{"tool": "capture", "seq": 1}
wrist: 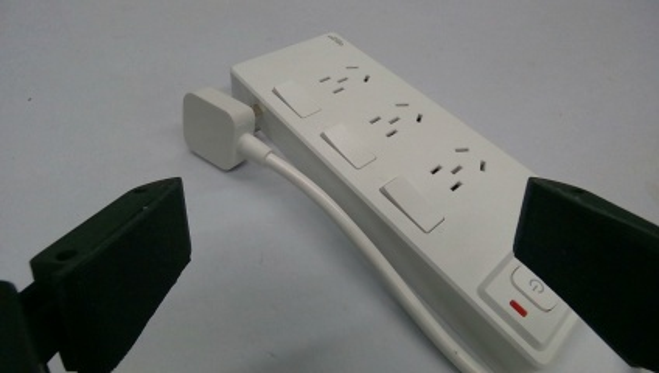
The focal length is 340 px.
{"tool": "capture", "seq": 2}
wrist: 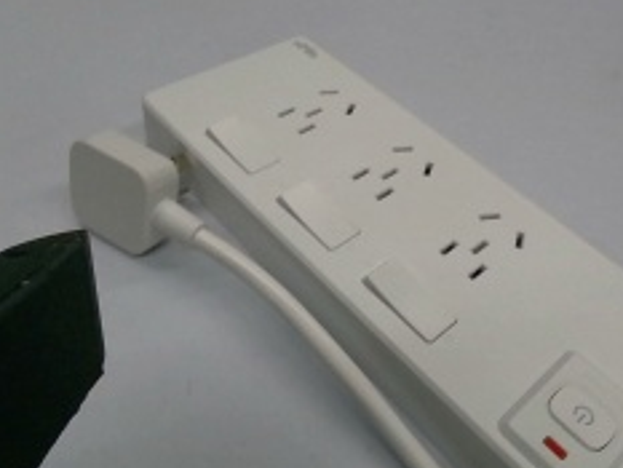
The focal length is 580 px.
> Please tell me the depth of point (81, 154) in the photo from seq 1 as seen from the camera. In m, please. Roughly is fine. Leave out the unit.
0.18
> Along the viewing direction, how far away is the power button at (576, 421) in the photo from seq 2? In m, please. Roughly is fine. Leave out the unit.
0.15
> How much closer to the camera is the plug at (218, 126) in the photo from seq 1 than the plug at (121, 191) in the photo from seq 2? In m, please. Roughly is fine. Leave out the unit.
0.03
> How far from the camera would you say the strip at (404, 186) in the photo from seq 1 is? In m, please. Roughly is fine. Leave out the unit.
0.16
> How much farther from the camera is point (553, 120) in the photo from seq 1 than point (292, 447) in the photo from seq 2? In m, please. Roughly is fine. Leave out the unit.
0.07
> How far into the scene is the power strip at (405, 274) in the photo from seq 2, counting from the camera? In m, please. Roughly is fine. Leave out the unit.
0.18
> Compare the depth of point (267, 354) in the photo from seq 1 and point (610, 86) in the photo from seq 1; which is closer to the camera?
point (267, 354) in the photo from seq 1
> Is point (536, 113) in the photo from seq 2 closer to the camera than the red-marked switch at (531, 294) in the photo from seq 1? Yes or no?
No
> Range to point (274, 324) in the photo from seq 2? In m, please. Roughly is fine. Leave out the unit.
0.20
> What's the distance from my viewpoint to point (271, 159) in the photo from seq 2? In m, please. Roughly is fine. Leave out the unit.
0.22
